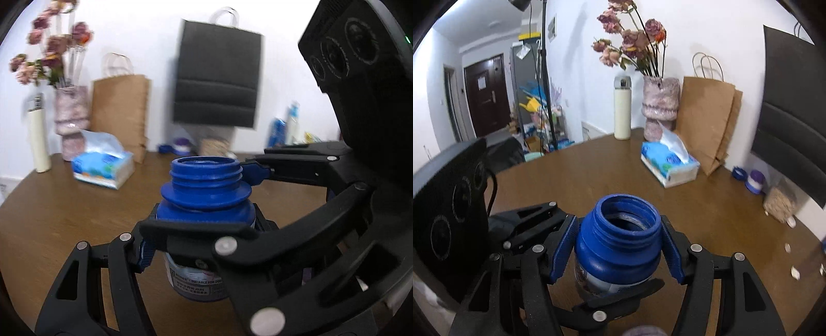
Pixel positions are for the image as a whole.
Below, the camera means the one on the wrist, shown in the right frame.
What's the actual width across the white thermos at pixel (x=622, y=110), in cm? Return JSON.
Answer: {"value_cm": 6.0}
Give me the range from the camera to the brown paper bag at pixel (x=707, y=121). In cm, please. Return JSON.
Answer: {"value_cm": 37.1}
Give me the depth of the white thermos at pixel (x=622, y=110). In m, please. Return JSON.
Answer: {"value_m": 0.519}
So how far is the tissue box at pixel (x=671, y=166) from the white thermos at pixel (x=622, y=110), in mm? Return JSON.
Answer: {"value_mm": 290}
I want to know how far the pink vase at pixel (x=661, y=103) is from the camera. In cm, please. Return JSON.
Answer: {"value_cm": 45.5}
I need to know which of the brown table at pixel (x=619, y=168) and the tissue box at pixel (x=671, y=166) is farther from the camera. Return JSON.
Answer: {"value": "brown table"}
